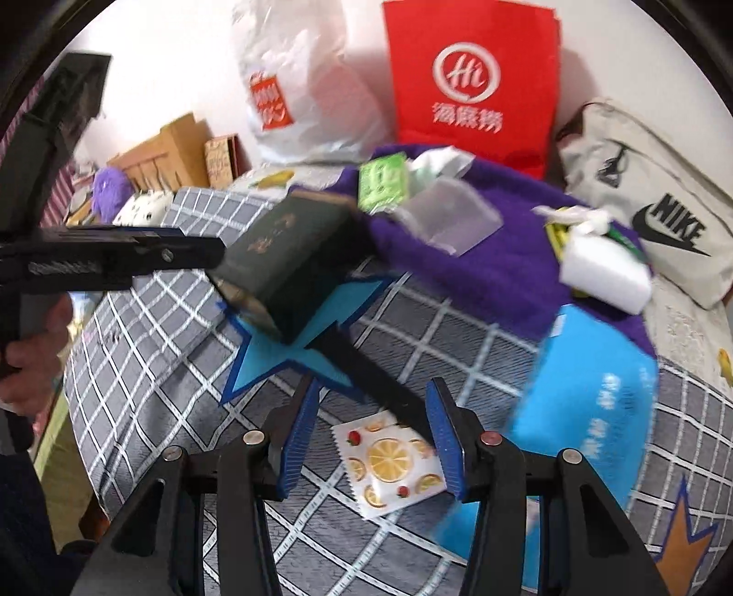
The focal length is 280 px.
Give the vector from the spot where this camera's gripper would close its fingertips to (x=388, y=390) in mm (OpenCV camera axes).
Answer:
(9, 16, 57)

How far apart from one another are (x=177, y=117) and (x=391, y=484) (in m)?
1.220

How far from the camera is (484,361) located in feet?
0.629

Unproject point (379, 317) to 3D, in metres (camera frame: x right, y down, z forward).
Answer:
(0.005, 0.004, 0.222)

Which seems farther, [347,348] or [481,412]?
[347,348]

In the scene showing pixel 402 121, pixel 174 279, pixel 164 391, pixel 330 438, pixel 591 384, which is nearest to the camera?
pixel 591 384

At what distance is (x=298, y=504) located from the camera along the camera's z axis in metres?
0.139

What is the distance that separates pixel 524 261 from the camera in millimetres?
242

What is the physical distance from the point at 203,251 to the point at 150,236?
3.6 centimetres

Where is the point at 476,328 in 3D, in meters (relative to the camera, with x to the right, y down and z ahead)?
(0.081, 0.012, 0.208)

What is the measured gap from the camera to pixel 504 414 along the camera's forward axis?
16.6 centimetres

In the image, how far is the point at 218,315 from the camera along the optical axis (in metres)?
0.234

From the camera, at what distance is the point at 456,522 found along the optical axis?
3.60 inches

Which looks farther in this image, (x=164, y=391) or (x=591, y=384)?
(x=164, y=391)

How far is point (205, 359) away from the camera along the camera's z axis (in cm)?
21.3

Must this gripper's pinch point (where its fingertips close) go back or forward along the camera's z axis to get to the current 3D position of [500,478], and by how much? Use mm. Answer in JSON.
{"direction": "back", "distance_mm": 72}

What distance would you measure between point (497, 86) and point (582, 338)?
0.310m

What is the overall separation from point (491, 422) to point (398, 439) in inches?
2.48

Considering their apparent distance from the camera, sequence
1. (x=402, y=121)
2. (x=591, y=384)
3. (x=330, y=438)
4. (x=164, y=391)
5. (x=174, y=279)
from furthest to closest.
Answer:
(x=402, y=121) → (x=174, y=279) → (x=164, y=391) → (x=330, y=438) → (x=591, y=384)

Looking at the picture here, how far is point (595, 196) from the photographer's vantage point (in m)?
0.244

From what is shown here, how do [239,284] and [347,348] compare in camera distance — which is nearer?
[239,284]

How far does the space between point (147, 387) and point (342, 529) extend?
20.8 cm

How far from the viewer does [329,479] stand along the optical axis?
15.0 centimetres

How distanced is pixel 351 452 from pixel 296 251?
0.460 feet

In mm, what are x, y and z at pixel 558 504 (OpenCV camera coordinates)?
(49, 51, 49)

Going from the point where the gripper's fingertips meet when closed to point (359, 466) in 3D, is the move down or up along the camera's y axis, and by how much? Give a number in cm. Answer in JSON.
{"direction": "down", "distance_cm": 5.8}

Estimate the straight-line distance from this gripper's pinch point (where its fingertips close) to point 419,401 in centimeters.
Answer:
6.2
